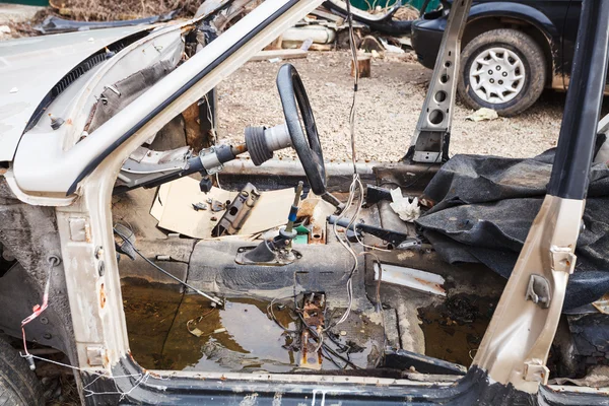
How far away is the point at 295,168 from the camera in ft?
12.3

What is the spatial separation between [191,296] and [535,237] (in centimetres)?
177

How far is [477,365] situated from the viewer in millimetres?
1730

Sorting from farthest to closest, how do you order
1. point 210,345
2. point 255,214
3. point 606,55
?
point 255,214
point 210,345
point 606,55

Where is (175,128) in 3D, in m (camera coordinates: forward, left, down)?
(3.49, 0.86, -0.50)

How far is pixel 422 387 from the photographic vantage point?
1782 mm

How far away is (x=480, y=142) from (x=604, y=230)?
3847mm

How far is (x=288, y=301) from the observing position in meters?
2.69

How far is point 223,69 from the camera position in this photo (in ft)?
5.40

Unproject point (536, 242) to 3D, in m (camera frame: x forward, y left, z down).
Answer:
(1.57, -0.70, 0.12)

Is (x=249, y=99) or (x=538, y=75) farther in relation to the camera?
(x=249, y=99)

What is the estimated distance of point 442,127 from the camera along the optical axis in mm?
3484

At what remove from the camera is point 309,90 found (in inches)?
306

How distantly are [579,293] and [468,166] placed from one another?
116 cm

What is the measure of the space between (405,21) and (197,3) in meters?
3.91

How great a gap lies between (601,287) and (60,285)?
6.84ft

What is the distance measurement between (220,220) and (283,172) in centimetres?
71

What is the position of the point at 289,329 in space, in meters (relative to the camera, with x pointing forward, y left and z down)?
(2.55, 0.07, 0.62)

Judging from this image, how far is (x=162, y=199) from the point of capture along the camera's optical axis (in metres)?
3.26

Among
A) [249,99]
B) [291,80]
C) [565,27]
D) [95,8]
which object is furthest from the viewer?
[95,8]

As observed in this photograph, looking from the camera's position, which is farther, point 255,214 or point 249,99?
point 249,99

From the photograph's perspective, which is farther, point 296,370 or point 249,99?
point 249,99

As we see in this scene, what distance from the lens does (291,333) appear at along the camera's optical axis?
8.31 ft
